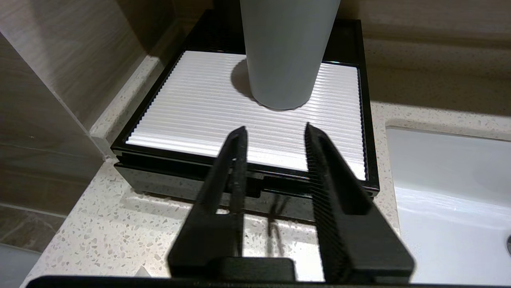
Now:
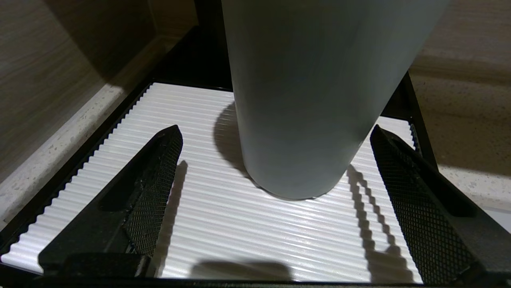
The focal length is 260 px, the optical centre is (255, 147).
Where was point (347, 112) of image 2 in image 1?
[302, 51]
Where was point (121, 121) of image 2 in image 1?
[169, 75]
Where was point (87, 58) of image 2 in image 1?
[136, 36]
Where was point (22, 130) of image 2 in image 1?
[106, 84]
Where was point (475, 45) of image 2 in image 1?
[413, 14]
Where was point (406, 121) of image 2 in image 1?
[355, 67]
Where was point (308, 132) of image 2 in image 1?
[284, 63]
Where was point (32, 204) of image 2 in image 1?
[132, 119]
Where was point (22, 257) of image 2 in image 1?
[137, 141]
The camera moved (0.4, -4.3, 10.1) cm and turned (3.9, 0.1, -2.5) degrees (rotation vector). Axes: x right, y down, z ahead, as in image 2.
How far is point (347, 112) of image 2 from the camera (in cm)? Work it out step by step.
In image 1: (302, 51)
Lens distortion: small
With the camera's turn undone = (302, 51) rotated by (-3.9, -0.1, 2.5) degrees = (304, 73)
Parallax in x = 304 - 347 = -43 px
Pixels from centre = 304 - 255 = 49 px
Depth = (focal length × move right - pixels from centre × move ahead) / parallax = (260 × 0.4 - 49 × 10.1) / (-43) = (104 - 494.9) / (-43) = -390.9 / (-43) = 9.1 cm
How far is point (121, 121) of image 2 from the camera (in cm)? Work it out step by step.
In image 1: (169, 75)
Lens distortion: small
With the camera's turn undone = (169, 75) rotated by (-3.9, -0.1, 2.5) degrees = (173, 90)
Parallax in x = 173 - 121 = 52 px
Pixels from centre = 173 - 255 = -82 px
Depth = (focal length × move right - pixels from centre × move ahead) / parallax = (260 × 0.4 - (-82) × 10.1) / 52 = (104 - (-828.2)) / 52 = 932.2 / 52 = 17.9 cm
